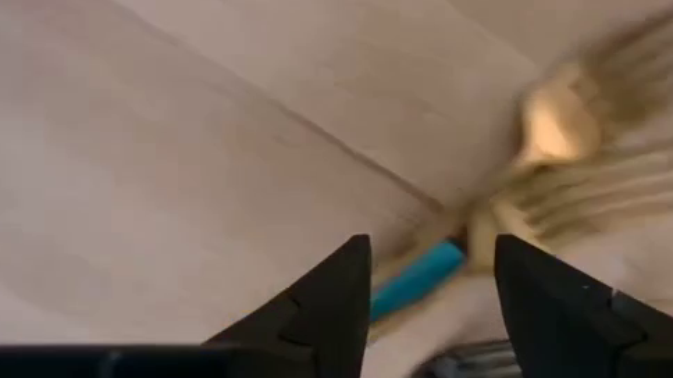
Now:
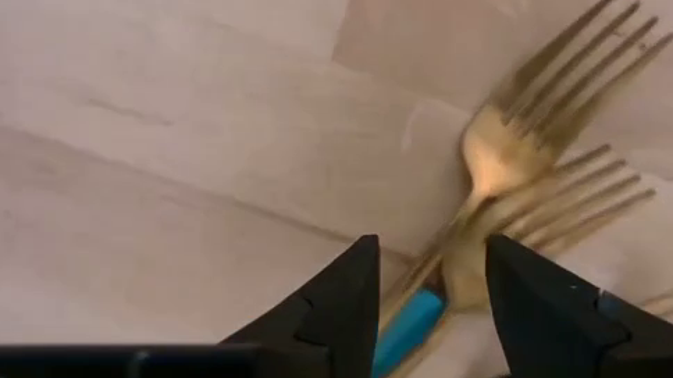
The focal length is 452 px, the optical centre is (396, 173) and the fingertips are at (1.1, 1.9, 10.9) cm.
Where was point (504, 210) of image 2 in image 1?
[547, 179]
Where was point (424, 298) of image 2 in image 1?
[442, 248]
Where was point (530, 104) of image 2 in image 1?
[607, 78]
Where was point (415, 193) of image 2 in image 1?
[461, 140]
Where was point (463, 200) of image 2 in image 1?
[509, 161]
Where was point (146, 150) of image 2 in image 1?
[189, 23]
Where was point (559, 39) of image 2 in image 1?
[655, 20]
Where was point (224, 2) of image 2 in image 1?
out of view
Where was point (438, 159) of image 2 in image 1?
[496, 110]
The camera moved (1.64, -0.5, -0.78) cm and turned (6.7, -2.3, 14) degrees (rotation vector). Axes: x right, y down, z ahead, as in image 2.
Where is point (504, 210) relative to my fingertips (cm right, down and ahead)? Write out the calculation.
In image 1: (547, 179)
Lens distortion: small
Without the rotation = (547, 179) rotated by (-6.7, 2.3, -14) degrees = (571, 192)
Shift in x = 571 − 504 = 67 px
Pixels from centre = 571 − 396 = 175 px
Depth = (focal length × move right − pixels from centre × move ahead) / shift = (452 × 1.64 − 175 × (-0.78)) / 67 = (741.28 − (-136.5)) / 67 = 877.78 / 67 = 13.1 cm
Right of the camera = (x − centre x) × depth / focal length = (504 − 396) × 13.1 / 452 = 3.1 cm
Down from the camera = (y − centre y) × depth / focal length = (210 − 173) × 13.1 / 452 = 1.1 cm
From the fingertips = (right, down, depth) − fingertips = (3.1, 1.1, 13.1) − (1.1, 1.9, 10.9) = (2.0, -0.8, 2.2) cm
Would the fingertips close on that exact spot? no
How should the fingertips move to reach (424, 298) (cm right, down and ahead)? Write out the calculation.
In image 1: (442, 248)
Lens distortion: small
Without the rotation = (442, 248) rotated by (-6.7, 2.3, -14) degrees = (486, 288)
Shift in x = 486 − 424 = 62 px
Pixels from centre = 486 − 396 = 90 px
Depth = (focal length × move right − pixels from centre × move ahead) / shift = (452 × 1.64 − 90 × (-0.78)) / 62 = (741.28 − (-70.2)) / 62 = 811.48 / 62 = 13.1 cm
Right of the camera = (x − centre x) × depth / focal length = (424 − 396) × 13.1 / 452 = 0.8 cm
Down from the camera = (y − centre y) × depth / focal length = (298 − 173) × 13.1 / 452 = 3.6 cm
From the fingertips = (right, down, depth) − fingertips = (0.8, 3.6, 13.1) − (1.1, 1.9, 10.9) = (-0.3, 1.7, 2.2) cm
Would the fingertips close on that exact spot? no
